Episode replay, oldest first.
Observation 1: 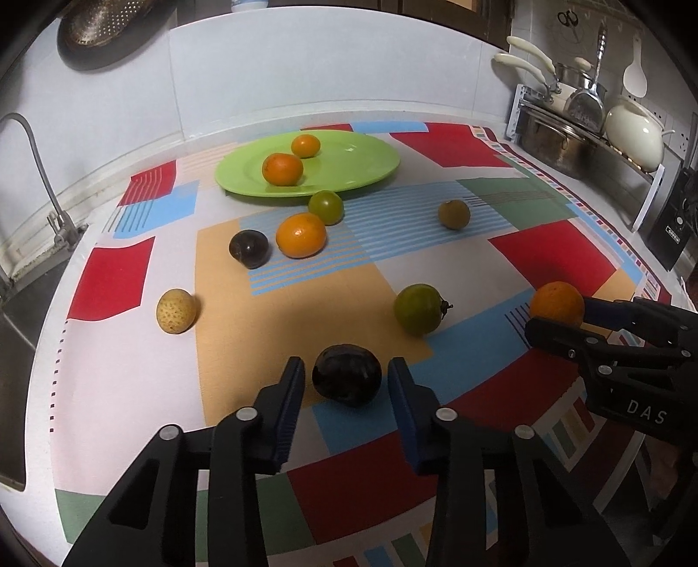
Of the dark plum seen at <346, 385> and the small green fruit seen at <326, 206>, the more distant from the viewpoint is the small green fruit.
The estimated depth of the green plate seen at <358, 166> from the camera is twenty-eight centimetres.
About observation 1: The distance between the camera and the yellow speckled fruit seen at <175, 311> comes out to thirteen centimetres.
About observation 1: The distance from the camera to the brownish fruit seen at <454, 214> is twenty centimetres.
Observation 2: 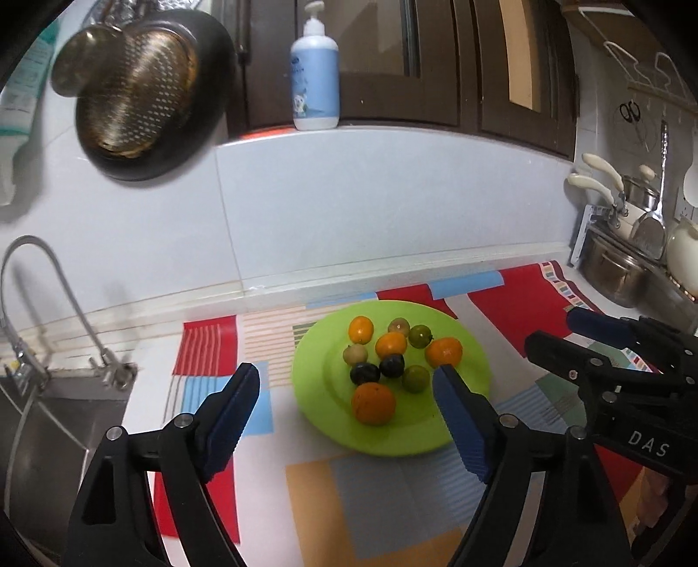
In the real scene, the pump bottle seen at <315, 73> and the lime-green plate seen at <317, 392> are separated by thirty-five centimetres, point to point.
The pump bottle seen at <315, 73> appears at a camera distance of twenty-three centimetres.
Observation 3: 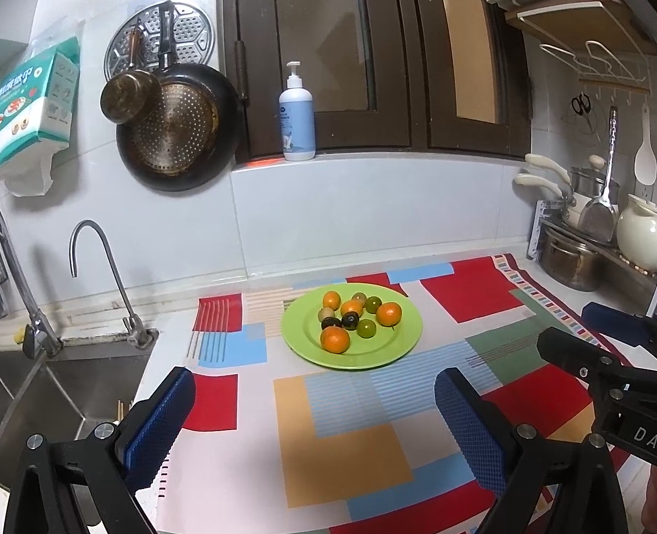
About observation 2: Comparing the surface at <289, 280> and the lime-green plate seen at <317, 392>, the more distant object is the surface at <289, 280>.
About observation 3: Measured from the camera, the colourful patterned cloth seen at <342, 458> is twenty-five centimetres away.
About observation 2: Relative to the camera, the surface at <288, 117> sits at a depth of thirty centimetres.
